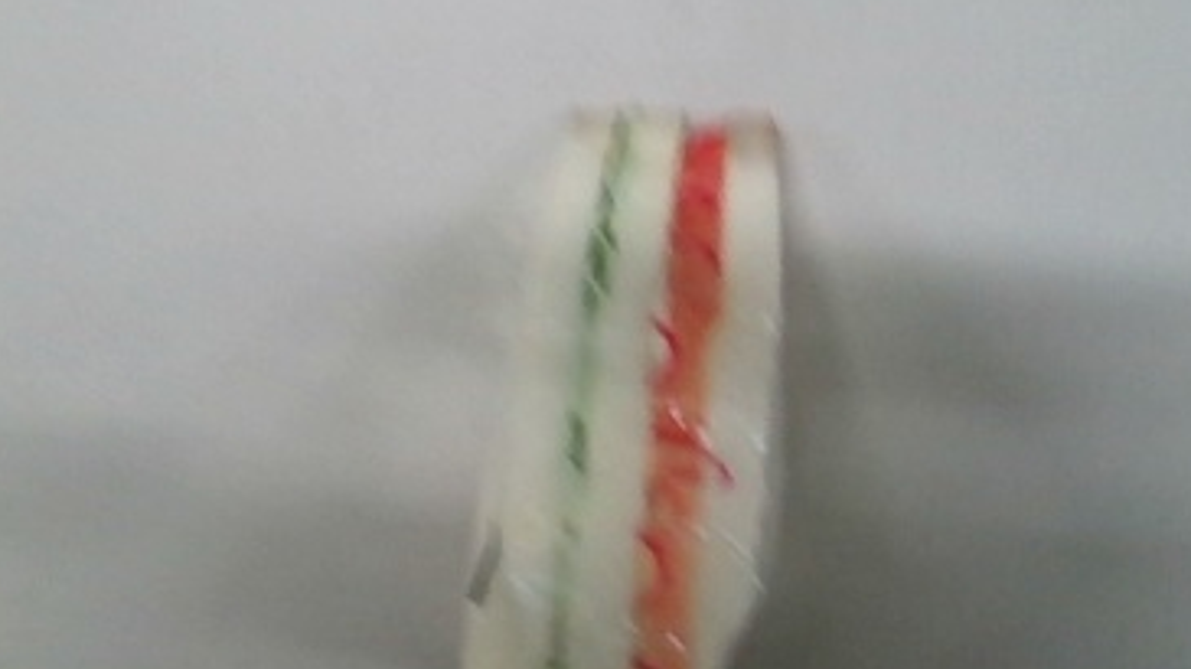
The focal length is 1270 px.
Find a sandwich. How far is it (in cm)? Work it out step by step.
Location: (634, 461)
Edges: (491, 443), (776, 484)
Apparent span = √((776 - 491)² + (484 - 443)²) = 288 px
Physical span ≈ 5.4 cm
Depth = focal length · physical span / apparent span = 1270 · 5.4 / 288 = 23.8 cm
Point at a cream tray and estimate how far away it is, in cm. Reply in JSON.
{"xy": [177, 151], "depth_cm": 30.2}
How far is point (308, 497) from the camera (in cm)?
31.9
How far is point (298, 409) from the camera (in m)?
0.31
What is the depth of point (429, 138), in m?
0.29
